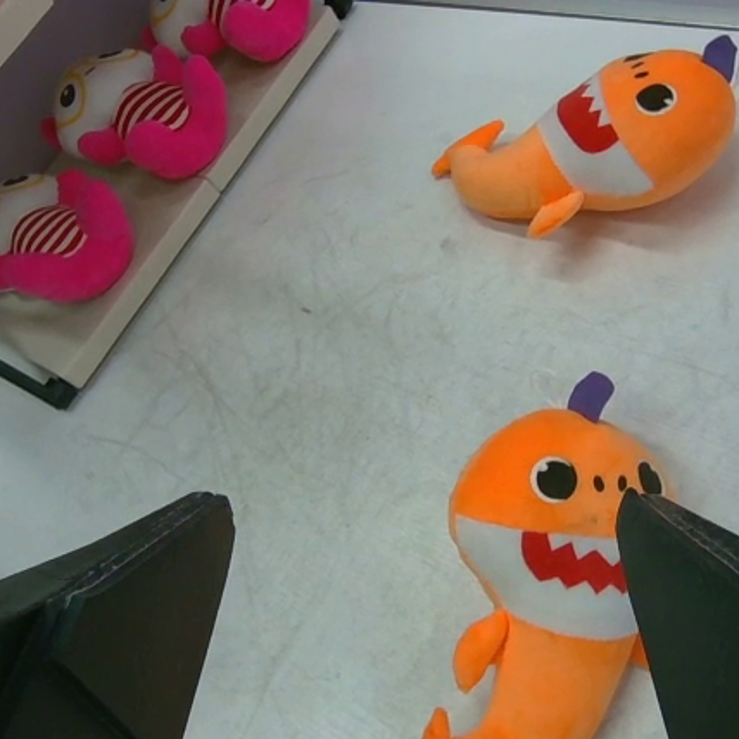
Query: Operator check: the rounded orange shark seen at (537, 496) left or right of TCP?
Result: right
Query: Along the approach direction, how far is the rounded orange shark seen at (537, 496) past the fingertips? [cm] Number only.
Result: 10.7
